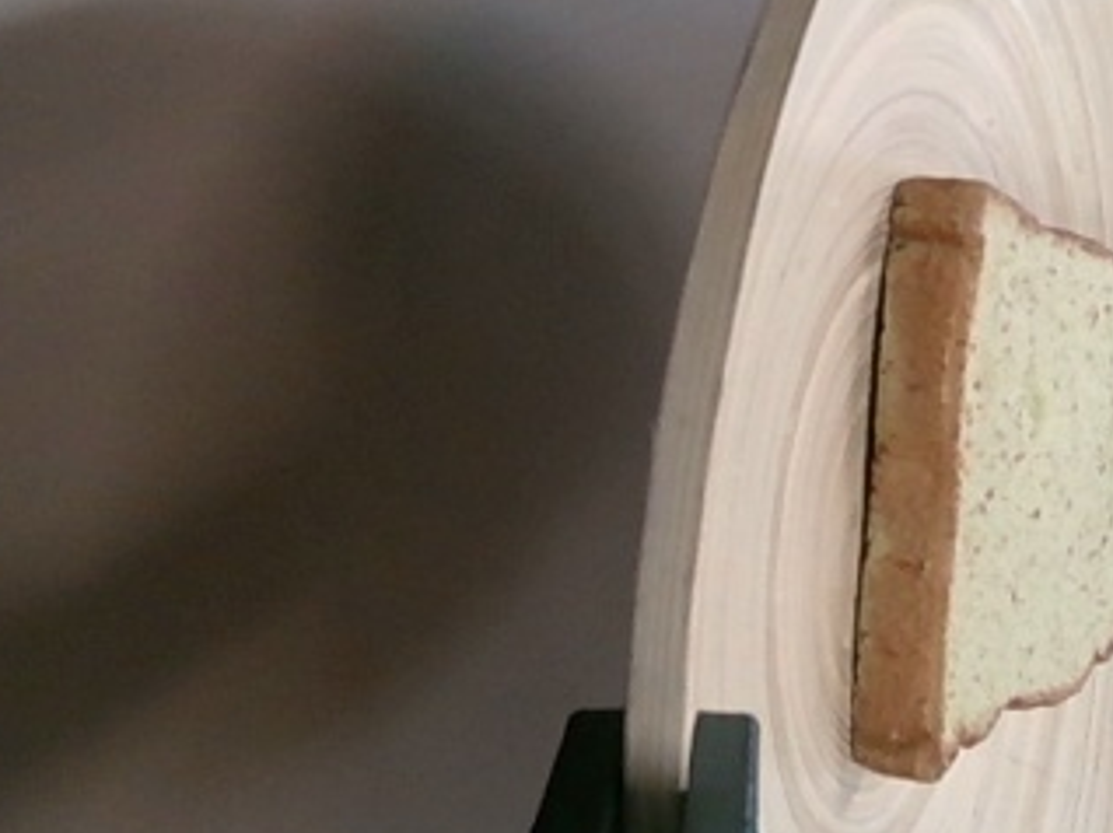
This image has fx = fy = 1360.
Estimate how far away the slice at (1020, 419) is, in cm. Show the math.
Real size: about 10.2 cm
Edges: (998, 715), (1035, 222)
Size in pixels = sqrt((1035 - 998)^2 + (715 - 222)^2) = 494 px
Distance = focal length * real size / size in pixels = 1360 * 10.2 / 494 = 28.1 cm
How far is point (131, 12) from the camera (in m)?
0.23
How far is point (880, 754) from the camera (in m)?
0.26
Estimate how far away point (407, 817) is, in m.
0.29
